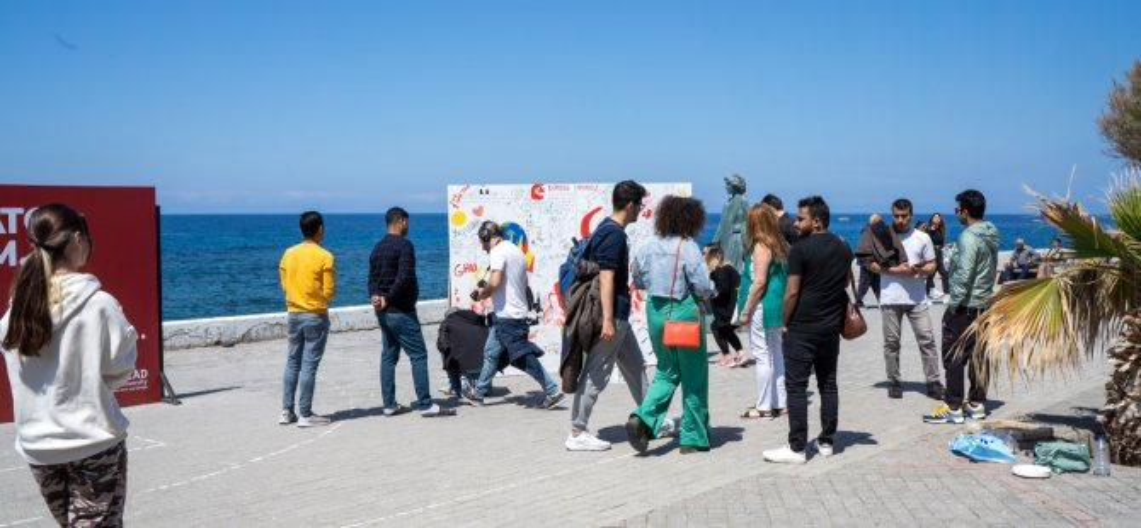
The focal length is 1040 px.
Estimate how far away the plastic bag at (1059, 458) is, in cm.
659.0
